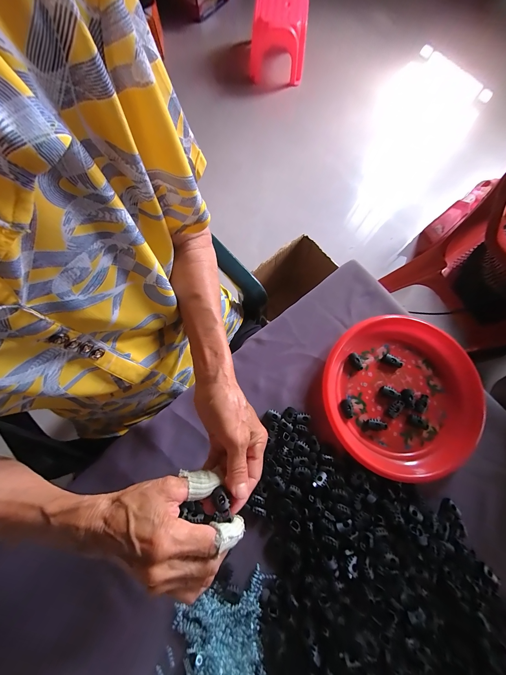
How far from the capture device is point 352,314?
40.9 centimetres

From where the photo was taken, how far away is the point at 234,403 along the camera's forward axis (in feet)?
0.81

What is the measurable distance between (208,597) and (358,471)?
252 millimetres

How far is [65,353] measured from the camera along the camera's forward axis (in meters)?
0.24

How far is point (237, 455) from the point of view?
0.763ft

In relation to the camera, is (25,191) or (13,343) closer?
(25,191)

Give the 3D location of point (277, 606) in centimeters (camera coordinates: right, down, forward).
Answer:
(3.0, 32.5, 29.7)

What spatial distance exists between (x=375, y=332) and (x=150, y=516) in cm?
37.6

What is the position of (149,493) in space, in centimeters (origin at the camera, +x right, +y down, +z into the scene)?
(-9.2, 13.9, 21.9)

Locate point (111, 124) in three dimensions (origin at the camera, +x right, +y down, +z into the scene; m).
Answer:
(-0.087, -0.132, 0.152)

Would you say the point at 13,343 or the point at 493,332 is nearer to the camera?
the point at 13,343

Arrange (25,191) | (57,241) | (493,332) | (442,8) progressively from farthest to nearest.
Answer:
(442,8) → (493,332) → (57,241) → (25,191)

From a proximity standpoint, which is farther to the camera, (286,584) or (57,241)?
(286,584)

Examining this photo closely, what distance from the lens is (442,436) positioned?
0.36m

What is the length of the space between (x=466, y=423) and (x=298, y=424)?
0.24 metres

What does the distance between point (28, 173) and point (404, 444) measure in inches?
18.81

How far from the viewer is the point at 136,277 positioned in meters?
0.24

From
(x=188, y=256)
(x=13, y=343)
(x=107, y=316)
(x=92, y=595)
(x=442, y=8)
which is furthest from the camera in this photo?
(x=442, y=8)

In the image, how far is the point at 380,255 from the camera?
122.8cm

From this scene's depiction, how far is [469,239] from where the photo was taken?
0.67 metres

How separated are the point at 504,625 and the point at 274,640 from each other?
29.4 centimetres

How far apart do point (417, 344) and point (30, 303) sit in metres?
0.48

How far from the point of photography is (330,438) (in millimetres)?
359
